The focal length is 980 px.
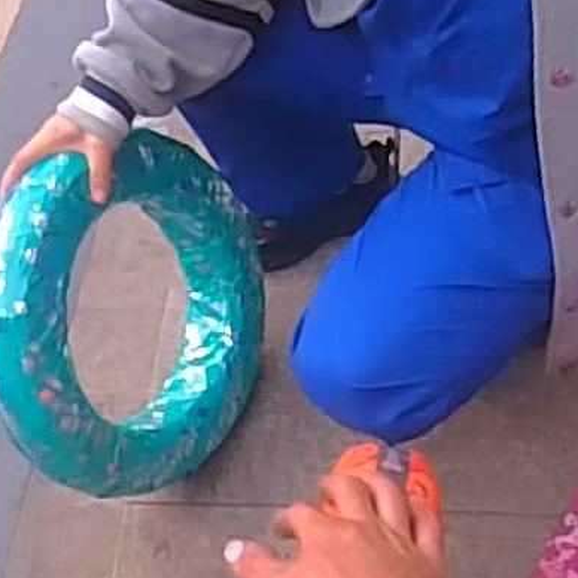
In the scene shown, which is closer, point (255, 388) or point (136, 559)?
point (136, 559)

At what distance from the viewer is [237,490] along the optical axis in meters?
1.098

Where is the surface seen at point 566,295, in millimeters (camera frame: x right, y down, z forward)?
(255, 7, 928)

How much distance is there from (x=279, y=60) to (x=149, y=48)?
307 millimetres

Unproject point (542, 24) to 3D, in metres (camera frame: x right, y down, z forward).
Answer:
(0.186, -0.194, 0.743)

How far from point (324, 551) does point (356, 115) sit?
0.757 metres

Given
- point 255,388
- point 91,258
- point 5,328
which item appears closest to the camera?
point 5,328

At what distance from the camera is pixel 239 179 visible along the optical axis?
1259 millimetres

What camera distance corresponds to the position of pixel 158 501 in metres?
1.110

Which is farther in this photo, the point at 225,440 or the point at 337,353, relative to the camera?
the point at 225,440

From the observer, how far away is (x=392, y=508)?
0.629m

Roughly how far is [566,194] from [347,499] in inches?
14.41

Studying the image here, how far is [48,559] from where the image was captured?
4.064 feet

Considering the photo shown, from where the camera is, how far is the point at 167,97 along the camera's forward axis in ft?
3.107

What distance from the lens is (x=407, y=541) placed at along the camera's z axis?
60.2cm

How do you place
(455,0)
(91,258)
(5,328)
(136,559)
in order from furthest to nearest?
(91,258), (136,559), (5,328), (455,0)

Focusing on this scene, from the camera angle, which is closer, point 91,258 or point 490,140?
point 490,140

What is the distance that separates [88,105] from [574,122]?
0.439m

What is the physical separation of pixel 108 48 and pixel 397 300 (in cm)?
35.7

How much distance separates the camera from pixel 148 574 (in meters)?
1.061

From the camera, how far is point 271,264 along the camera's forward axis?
51.58 inches

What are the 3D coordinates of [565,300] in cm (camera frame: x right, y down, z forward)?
(25.5, 1.1, 93.4)

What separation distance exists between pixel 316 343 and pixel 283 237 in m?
0.388
